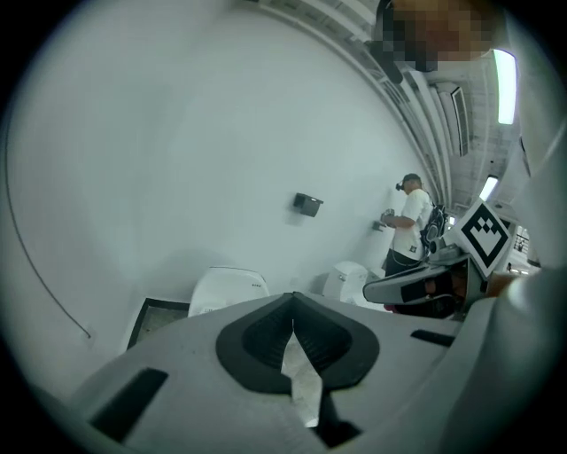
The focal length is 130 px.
### please estimate depth for pixel <298, 303>
Answer in inches.
3.7

### please estimate depth for pixel <361, 198>
Answer in inches.
49.2

### please estimate depth for pixel <287, 117>
Answer in inches.
29.3

### please estimate depth for pixel <229, 228>
Answer in inches.
32.3

### please estimate depth for pixel <333, 166>
Answer in inches.
39.4

### please estimate depth for pixel <229, 255>
Answer in inches.
34.4

